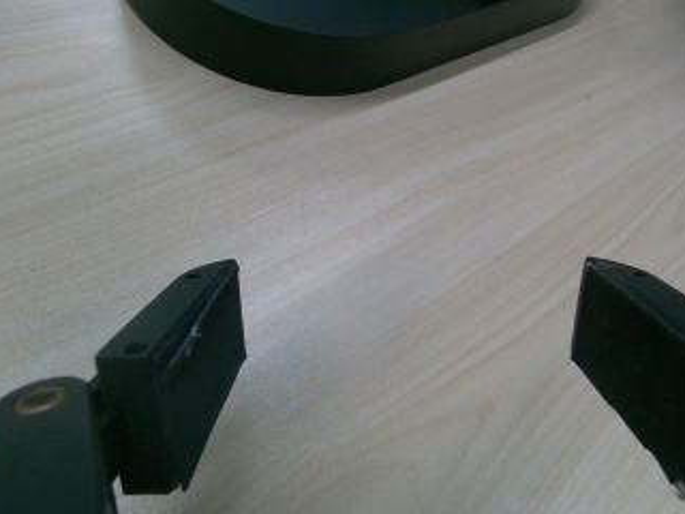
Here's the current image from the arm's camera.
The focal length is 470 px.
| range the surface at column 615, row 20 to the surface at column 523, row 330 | 239 mm |
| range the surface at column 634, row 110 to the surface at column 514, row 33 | 77 mm |
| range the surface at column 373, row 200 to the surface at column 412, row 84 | 69 mm |
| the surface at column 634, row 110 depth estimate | 243 mm |
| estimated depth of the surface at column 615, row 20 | 282 mm |
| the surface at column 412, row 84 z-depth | 207 mm |
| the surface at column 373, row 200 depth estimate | 172 mm |
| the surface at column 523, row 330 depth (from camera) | 161 mm |
